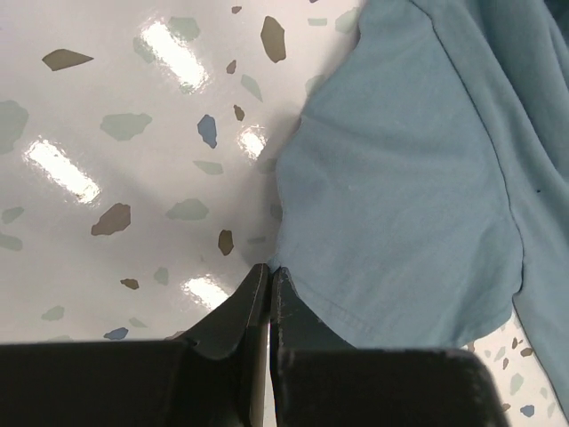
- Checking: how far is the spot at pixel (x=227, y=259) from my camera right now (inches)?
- about 7.3 in
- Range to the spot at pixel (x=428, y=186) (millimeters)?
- about 217 mm
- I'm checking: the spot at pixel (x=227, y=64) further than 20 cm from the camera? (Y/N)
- N
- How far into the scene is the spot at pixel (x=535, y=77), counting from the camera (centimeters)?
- about 21.1 cm
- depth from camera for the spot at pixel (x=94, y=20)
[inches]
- about 5.8 in
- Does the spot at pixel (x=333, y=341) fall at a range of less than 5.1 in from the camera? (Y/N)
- Y
